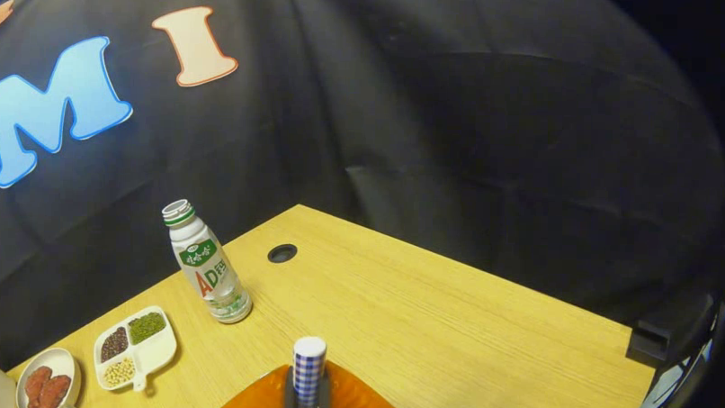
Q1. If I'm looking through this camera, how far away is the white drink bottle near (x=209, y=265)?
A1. about 29.7 centimetres

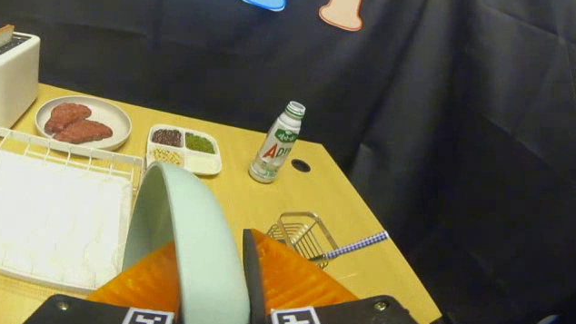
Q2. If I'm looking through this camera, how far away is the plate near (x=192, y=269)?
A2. about 9.1 centimetres

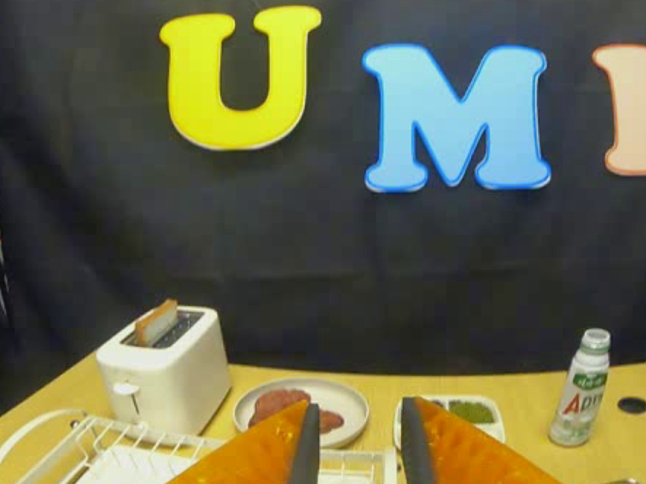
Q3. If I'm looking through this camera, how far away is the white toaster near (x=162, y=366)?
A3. about 55.6 centimetres

